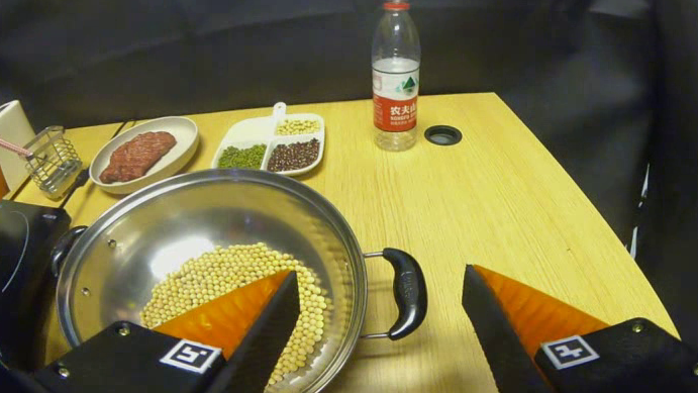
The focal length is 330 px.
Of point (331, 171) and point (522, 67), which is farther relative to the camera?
point (522, 67)

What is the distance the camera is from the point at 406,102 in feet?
1.249

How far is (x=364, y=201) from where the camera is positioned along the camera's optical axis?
14.30 inches

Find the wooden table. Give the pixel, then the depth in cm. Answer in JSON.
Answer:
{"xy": [504, 204], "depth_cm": 32.9}

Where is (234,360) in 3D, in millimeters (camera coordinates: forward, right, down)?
(83, -35, 58)

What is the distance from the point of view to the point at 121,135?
1.555 ft

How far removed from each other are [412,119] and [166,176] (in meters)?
0.352

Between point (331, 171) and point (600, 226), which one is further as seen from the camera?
point (331, 171)

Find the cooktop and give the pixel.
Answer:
(1,262)

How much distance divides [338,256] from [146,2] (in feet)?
1.961

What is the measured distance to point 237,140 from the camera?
0.459m

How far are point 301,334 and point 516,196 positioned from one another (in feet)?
0.910

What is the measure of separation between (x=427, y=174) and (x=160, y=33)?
0.550 meters

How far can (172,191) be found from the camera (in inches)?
11.87

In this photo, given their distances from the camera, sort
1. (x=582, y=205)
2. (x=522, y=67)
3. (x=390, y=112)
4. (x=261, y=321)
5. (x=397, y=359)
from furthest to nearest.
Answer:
(x=522, y=67), (x=390, y=112), (x=582, y=205), (x=397, y=359), (x=261, y=321)

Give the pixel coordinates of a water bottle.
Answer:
[394,75]

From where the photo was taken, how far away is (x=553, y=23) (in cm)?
41.3

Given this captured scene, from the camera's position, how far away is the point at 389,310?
0.255 metres

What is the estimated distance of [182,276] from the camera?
0.904ft

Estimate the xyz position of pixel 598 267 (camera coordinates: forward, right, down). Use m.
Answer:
(0.239, 0.234, 0.091)
